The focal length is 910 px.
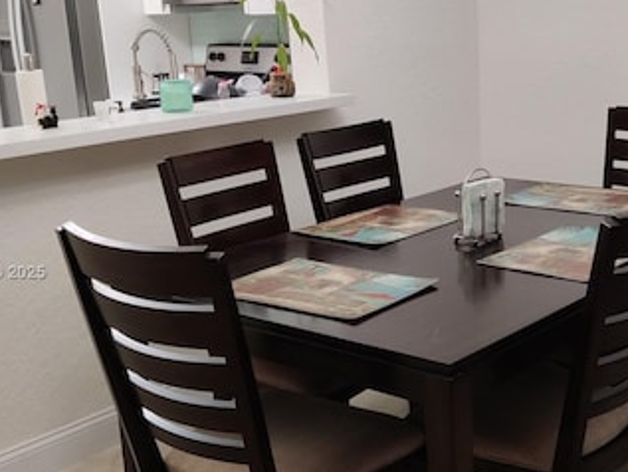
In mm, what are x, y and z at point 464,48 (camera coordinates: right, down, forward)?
(693, -859, 4165)

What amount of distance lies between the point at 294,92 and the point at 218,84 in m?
1.20

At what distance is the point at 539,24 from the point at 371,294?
248 centimetres

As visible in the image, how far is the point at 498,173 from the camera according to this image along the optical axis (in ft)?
14.1

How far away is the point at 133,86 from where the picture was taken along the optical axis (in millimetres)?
5303

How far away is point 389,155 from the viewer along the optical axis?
306cm

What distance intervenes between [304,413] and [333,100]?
5.50ft

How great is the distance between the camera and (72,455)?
293 centimetres

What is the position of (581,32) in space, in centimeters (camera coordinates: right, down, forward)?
(115, -88, 385)

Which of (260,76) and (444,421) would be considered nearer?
(444,421)

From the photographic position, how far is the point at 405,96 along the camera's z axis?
12.8 ft

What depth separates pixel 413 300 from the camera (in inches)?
74.7

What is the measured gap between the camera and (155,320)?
5.33ft

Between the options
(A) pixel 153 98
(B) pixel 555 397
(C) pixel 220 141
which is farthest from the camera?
(A) pixel 153 98

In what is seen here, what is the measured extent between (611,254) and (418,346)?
39 centimetres

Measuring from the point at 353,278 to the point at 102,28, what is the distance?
3537mm

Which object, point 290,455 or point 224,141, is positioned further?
point 224,141

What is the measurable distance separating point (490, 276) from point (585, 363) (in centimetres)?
38

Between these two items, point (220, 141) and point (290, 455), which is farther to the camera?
point (220, 141)

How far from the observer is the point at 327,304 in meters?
1.89

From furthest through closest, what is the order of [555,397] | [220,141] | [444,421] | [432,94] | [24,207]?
1. [432,94]
2. [220,141]
3. [24,207]
4. [555,397]
5. [444,421]

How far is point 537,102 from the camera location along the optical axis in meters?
4.08

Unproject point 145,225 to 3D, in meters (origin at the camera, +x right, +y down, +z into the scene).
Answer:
(-0.55, -0.03, 3.09)
